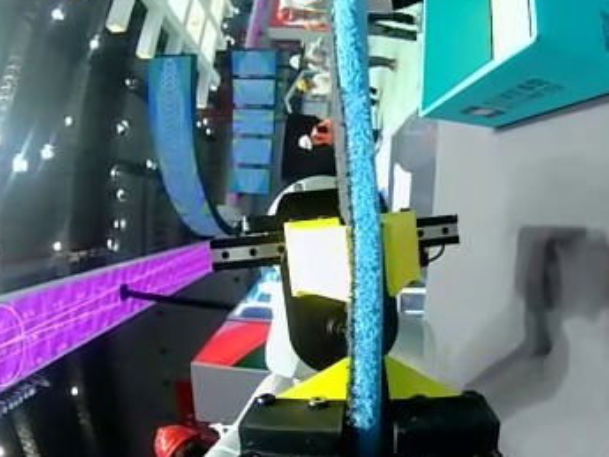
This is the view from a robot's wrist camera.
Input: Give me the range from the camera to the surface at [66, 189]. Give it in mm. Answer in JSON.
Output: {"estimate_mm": 5780}
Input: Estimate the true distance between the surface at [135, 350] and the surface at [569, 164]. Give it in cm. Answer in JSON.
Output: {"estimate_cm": 845.6}
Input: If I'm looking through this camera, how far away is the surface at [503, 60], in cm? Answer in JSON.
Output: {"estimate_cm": 27.8}
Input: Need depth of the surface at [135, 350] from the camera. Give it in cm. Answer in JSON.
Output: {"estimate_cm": 727.3}
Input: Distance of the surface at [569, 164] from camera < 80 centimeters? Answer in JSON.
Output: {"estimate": true}
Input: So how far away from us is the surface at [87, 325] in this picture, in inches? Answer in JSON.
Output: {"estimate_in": 255.6}
